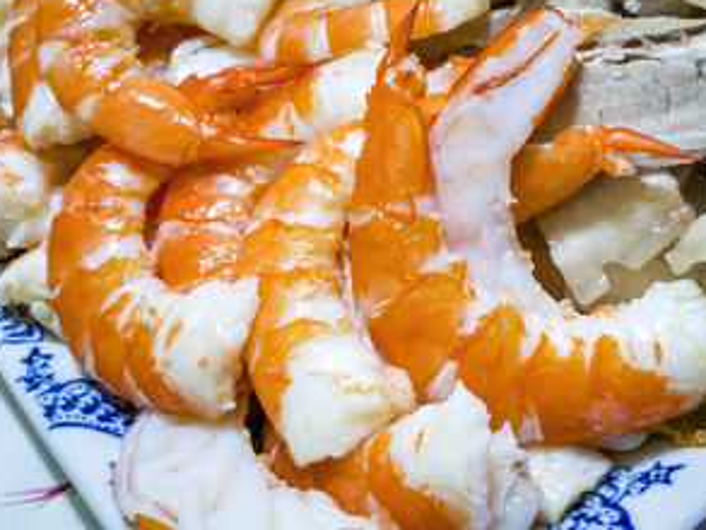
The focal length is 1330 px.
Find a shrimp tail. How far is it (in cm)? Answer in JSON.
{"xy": [577, 165], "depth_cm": 25.8}
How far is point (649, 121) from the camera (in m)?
0.274
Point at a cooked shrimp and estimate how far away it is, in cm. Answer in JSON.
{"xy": [487, 280], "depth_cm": 24.7}
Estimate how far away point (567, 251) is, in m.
0.264
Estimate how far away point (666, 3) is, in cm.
30.5
